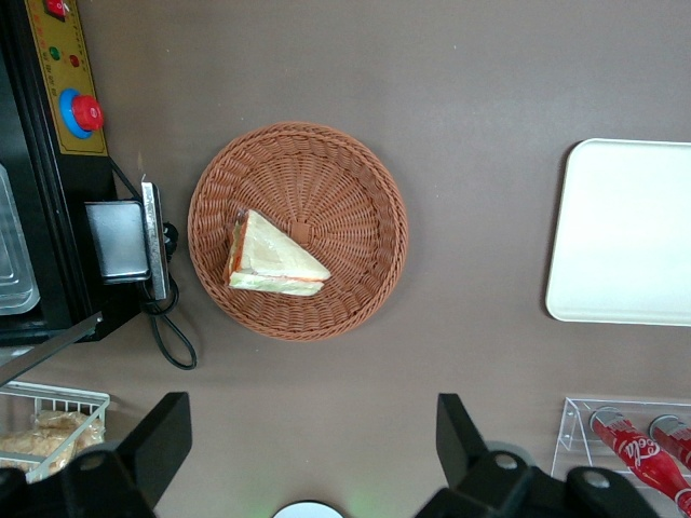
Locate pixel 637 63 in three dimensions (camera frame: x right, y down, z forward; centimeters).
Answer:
(38.6, -26.9, 55.6)

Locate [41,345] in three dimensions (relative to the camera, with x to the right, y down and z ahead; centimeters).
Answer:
(-31.1, 8.2, 42.2)

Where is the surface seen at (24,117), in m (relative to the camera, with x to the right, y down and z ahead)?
(-0.350, -0.159, 0.450)

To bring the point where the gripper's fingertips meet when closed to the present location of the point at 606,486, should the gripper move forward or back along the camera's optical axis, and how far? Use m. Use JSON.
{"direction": "back", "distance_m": 0.072}

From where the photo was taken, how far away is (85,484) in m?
0.10

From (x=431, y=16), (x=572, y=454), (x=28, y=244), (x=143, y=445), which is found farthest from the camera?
(x=572, y=454)

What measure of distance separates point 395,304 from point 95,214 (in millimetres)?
430

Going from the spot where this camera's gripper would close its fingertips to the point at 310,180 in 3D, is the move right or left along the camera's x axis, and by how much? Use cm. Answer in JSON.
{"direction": "left", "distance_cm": 4.0}

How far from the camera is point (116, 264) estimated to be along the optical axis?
56.4 centimetres

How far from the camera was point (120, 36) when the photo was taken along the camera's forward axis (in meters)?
0.55

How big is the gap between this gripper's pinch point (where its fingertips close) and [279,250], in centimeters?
39.1

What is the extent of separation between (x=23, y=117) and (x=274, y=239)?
11.82 inches

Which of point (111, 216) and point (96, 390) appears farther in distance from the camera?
point (96, 390)

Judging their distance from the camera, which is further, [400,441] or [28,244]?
[400,441]

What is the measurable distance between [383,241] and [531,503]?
1.627 feet

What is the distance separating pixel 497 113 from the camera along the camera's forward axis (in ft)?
1.88

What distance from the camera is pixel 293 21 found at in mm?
547

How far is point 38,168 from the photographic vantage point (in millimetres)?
462

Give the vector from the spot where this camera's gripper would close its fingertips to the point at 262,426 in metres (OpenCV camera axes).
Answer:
(-0.129, 0.214, 0.523)

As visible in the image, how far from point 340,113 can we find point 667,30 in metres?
0.44

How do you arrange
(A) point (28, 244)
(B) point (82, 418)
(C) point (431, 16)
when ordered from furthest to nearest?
(B) point (82, 418)
(C) point (431, 16)
(A) point (28, 244)

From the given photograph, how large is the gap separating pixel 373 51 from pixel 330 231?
0.810ft

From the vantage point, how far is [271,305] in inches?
24.23

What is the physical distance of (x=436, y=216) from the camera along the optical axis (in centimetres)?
60.5

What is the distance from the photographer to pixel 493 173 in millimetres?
590

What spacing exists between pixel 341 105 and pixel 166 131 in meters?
0.24

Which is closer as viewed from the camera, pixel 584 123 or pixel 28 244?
pixel 28 244
